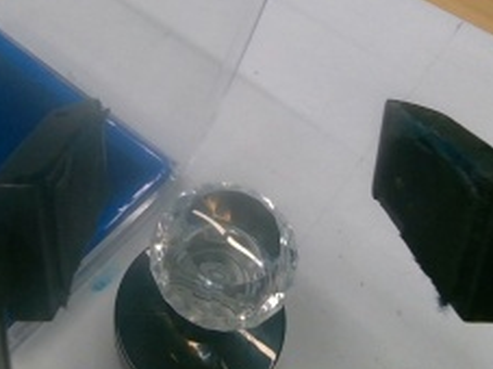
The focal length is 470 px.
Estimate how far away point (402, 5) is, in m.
0.31
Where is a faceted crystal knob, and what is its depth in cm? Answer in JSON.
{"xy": [222, 248], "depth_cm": 10.5}
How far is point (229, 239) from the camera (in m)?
0.11
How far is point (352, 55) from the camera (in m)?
0.27
